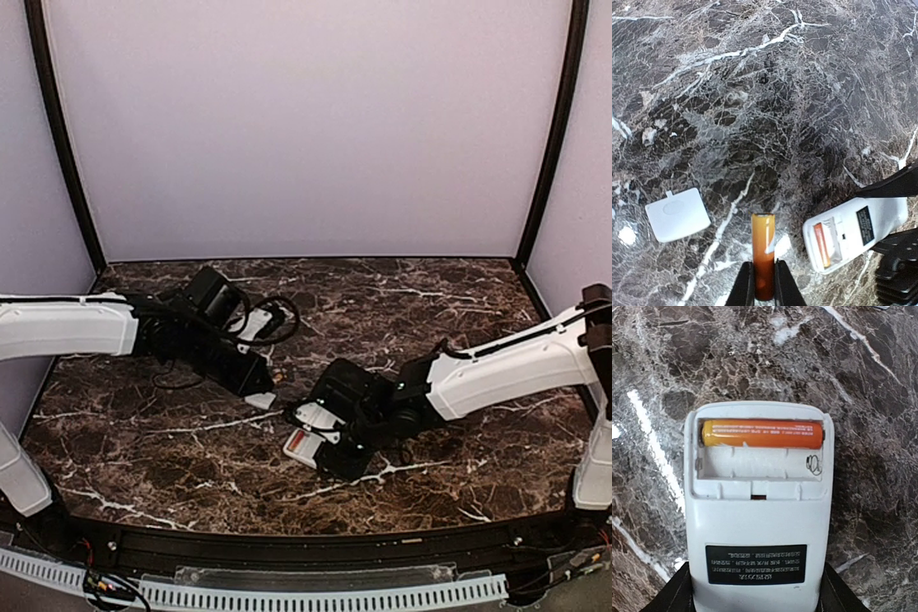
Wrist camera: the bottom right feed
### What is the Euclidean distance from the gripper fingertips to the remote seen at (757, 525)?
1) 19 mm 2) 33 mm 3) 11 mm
2

